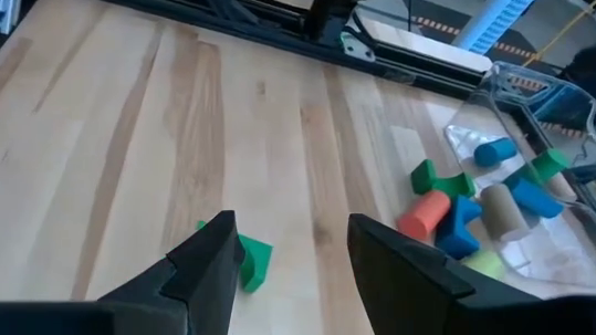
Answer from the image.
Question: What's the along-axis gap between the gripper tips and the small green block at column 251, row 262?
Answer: Approx. 13.1 cm

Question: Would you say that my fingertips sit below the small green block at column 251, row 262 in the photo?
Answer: No

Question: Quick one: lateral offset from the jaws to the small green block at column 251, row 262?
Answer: 1.9 cm left

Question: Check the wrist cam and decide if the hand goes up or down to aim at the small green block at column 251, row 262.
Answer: Down

